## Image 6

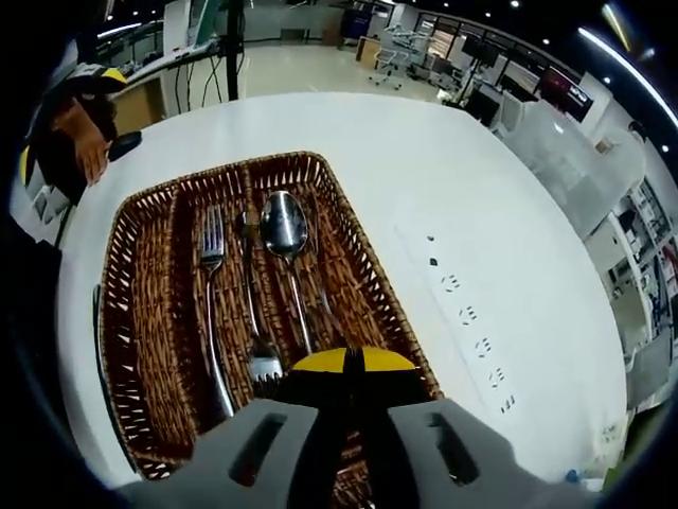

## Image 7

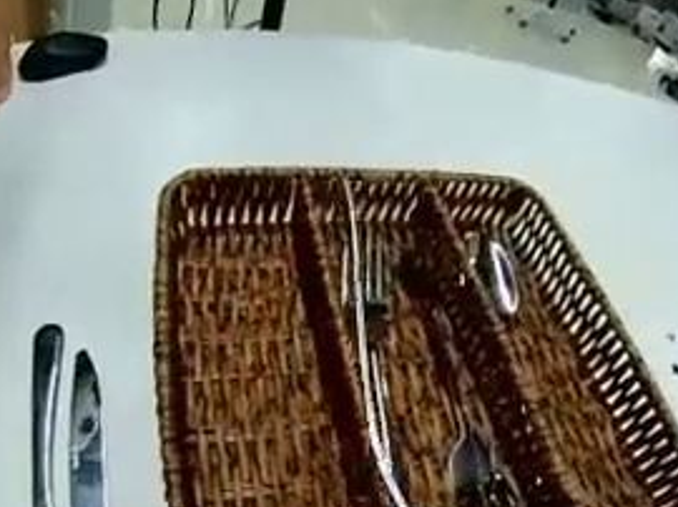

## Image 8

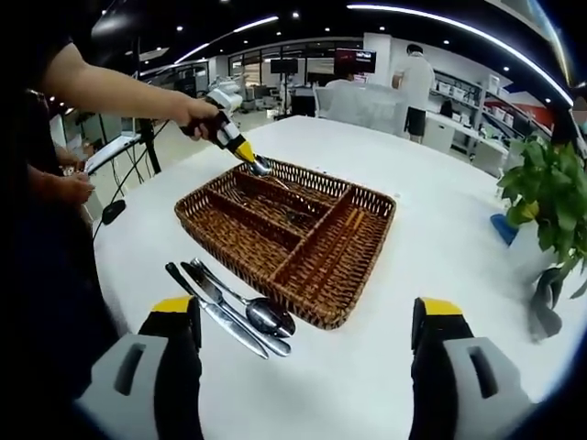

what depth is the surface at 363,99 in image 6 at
0.482m.
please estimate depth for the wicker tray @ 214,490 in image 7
0.226m.
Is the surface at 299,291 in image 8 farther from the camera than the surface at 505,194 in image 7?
Nope.
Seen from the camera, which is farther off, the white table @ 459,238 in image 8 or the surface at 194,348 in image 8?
The white table @ 459,238 in image 8.
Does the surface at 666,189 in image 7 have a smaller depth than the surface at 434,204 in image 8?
Nope.
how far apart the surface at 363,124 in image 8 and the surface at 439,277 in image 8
0.920m.
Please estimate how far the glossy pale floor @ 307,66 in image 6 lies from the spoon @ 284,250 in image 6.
4.340m.
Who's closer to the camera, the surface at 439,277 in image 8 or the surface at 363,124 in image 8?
The surface at 439,277 in image 8.
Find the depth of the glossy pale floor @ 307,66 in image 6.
2.989m.
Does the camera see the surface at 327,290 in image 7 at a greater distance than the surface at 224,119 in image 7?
Nope.
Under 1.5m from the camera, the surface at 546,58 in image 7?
Nope.
